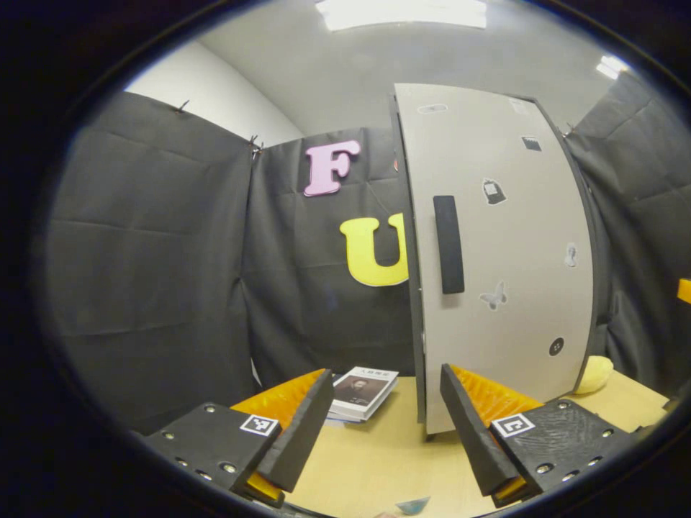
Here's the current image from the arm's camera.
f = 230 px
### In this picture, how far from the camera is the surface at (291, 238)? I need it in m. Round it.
Around 1.12 meters

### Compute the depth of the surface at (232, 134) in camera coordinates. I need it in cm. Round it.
Around 113 centimeters

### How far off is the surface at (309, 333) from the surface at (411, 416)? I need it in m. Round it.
Around 0.64 meters

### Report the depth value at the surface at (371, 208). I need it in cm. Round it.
Around 102 centimeters

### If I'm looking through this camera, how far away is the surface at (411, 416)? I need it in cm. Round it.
Around 54 centimeters

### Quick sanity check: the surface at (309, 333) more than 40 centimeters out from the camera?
Yes

